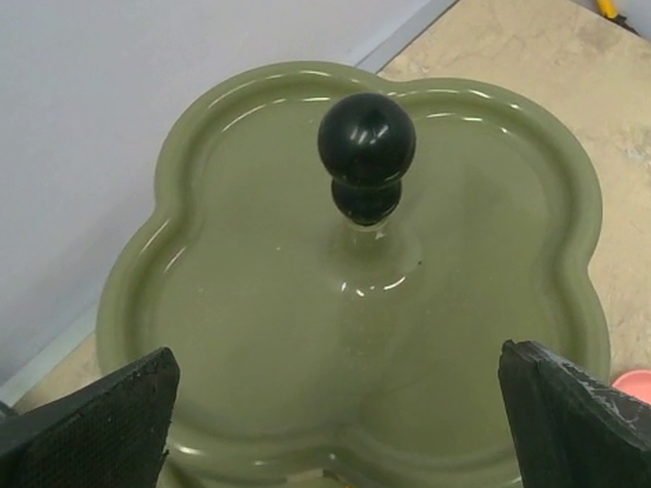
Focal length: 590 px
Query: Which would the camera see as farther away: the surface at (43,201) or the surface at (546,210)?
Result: The surface at (43,201)
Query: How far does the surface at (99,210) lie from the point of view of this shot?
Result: 46.8 cm
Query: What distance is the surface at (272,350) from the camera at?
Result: 21.5 cm
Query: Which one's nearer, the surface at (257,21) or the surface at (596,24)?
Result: The surface at (257,21)
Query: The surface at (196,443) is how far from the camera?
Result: 19.0 cm
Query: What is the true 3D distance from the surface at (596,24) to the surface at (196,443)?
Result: 64.4 cm
